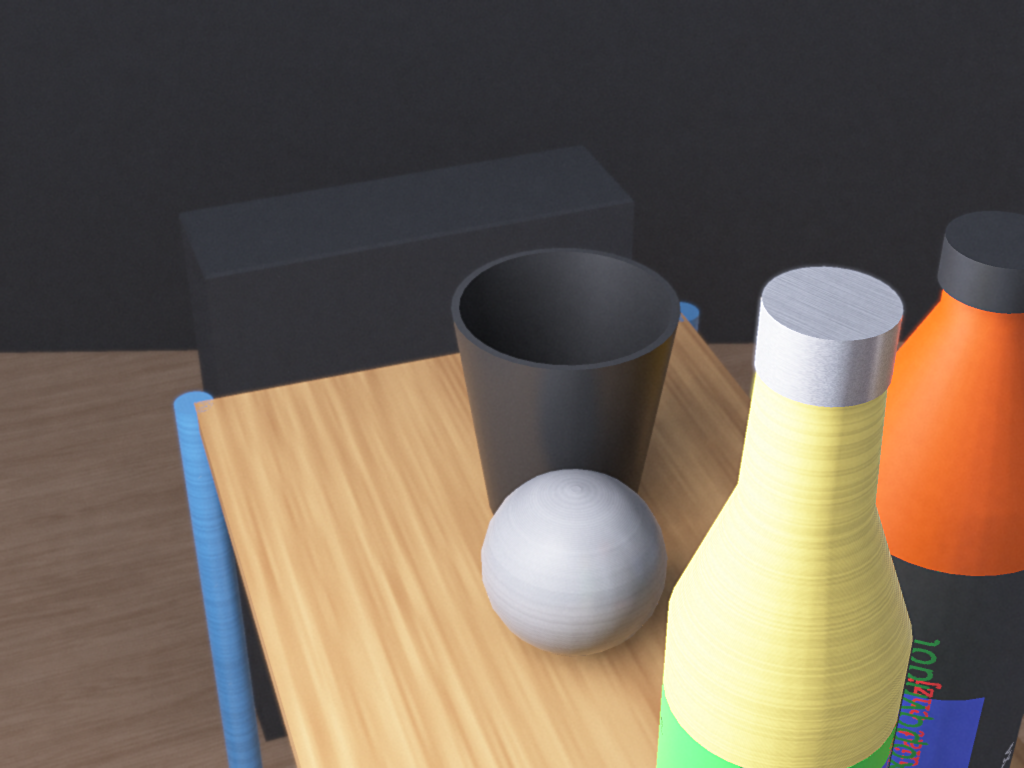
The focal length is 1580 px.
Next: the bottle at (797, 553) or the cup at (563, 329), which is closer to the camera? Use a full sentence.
Between the bottle at (797, 553) and the cup at (563, 329), the one more in the foreground is the bottle.

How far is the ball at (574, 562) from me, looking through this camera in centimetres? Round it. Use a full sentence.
The z-distance from the camera to the ball at (574, 562) is 54 centimetres.

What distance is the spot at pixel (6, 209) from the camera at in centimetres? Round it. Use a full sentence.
The camera is separated from the spot at pixel (6, 209) by 320 centimetres.

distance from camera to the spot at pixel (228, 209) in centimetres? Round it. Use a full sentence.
Relative to the camera, the spot at pixel (228, 209) sits at a depth of 214 centimetres.

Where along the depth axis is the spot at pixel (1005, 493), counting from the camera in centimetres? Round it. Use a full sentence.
The camera is separated from the spot at pixel (1005, 493) by 41 centimetres.

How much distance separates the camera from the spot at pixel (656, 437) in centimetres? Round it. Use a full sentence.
Seen from the camera, the spot at pixel (656, 437) lies at a depth of 69 centimetres.

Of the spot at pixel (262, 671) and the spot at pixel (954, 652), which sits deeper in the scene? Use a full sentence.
Of the spot at pixel (262, 671) and the spot at pixel (954, 652), the more remote from the camera is the spot at pixel (262, 671).

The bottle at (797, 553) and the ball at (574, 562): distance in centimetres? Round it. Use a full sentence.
The vector from the bottle at (797, 553) to the ball at (574, 562) has a length of 18 centimetres.

